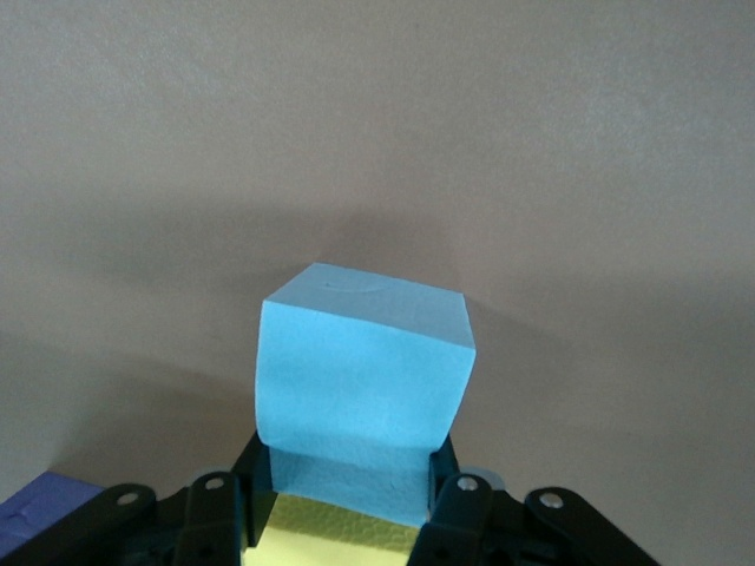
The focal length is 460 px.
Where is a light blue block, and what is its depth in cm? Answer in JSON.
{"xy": [366, 354], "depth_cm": 12.7}
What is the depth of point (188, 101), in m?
0.172
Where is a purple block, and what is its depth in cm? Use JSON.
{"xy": [51, 495], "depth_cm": 21.0}
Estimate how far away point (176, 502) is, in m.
0.114
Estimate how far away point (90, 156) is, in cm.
18.1
